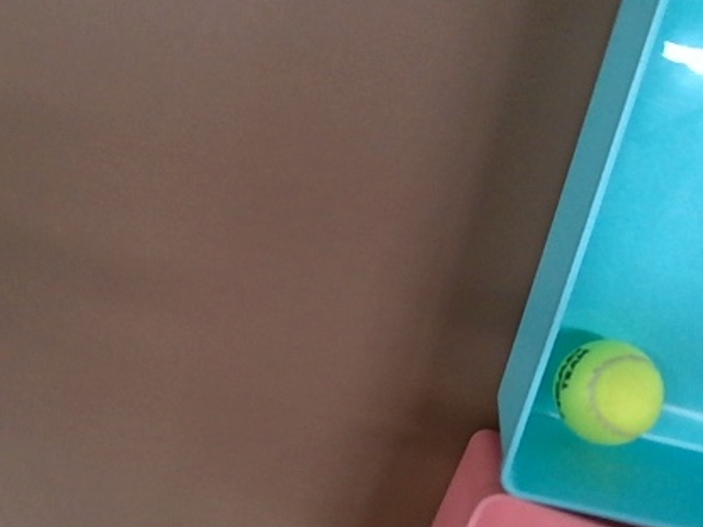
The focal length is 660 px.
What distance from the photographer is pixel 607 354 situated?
1.380 feet

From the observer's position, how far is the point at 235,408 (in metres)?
0.48

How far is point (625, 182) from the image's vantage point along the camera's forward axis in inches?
16.58

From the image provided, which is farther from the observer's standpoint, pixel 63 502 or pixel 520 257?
pixel 63 502

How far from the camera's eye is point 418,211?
0.44 metres

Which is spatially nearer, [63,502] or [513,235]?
[513,235]

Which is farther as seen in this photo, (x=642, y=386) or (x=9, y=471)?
(x=9, y=471)

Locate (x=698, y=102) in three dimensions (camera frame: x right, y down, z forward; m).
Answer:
(0.209, -0.096, 0.412)

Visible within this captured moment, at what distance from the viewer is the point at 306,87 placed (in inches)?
16.55

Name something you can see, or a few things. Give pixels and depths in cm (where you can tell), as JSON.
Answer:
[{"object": "blue bin", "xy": [588, 189]}, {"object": "yellow-green tennis ball", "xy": [608, 393], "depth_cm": 41.2}]

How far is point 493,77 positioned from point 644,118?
94mm

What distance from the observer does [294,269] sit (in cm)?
45.4

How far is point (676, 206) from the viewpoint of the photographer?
1.404 feet

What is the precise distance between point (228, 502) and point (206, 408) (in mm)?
83

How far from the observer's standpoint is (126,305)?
466mm

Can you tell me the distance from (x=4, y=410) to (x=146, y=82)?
0.910ft

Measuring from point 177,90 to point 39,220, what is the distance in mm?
136

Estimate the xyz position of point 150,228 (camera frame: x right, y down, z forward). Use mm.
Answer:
(-139, -24, 451)
